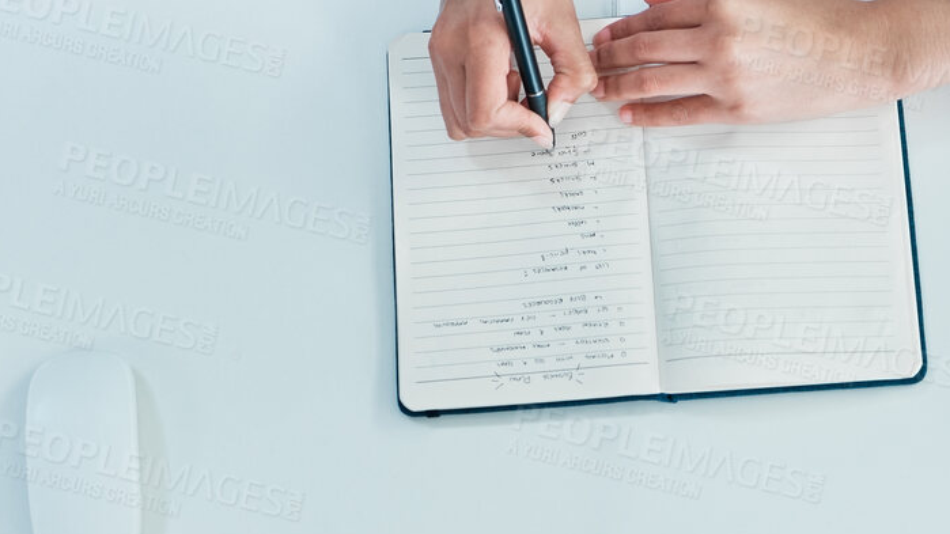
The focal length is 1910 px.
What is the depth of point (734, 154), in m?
1.011
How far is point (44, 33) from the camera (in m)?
1.025
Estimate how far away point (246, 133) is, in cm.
101.6
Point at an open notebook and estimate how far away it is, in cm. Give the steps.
Location: (647, 256)
Opposite edges: (398, 250), (915, 265)
Size in the image = √((915 - 398)² + (265 - 250)²) = 517 px
Physical size ≈ 26.9 cm
Depth = focal length × physical size / size in the image = 1910 × 26.9 / 517 = 99.4 cm
